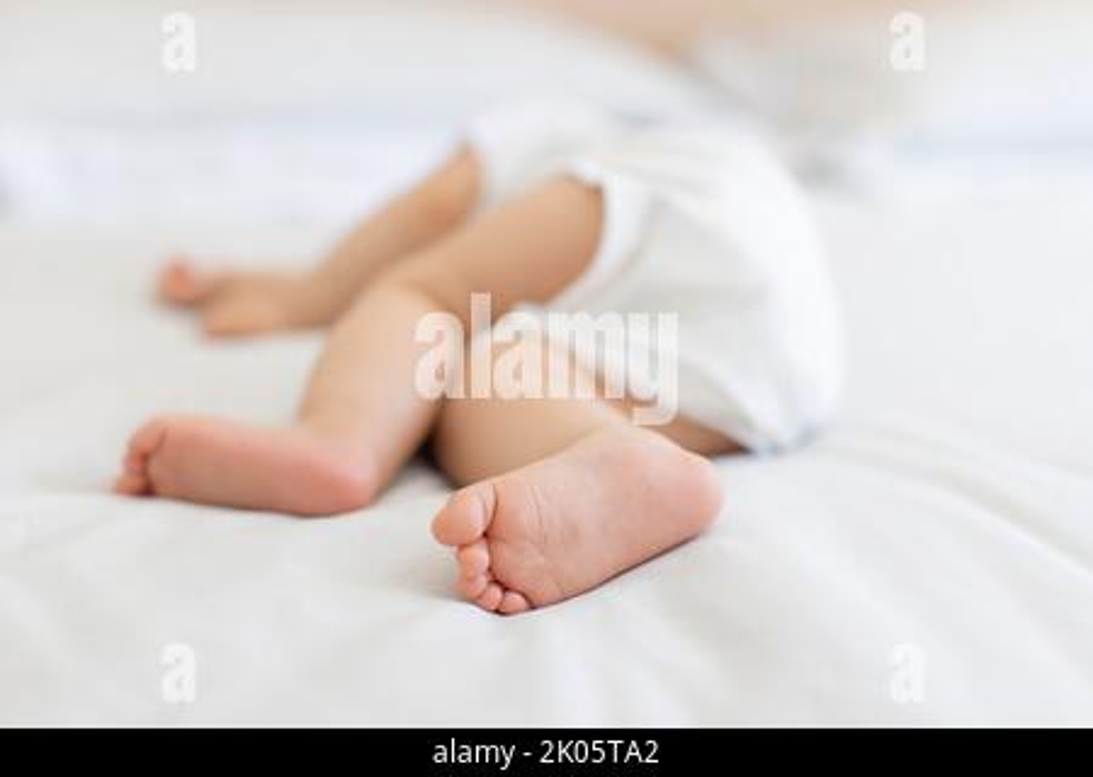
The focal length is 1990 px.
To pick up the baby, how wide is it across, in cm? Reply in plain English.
21 cm wide.
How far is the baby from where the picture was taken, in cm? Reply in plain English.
The depth is 90 cm.
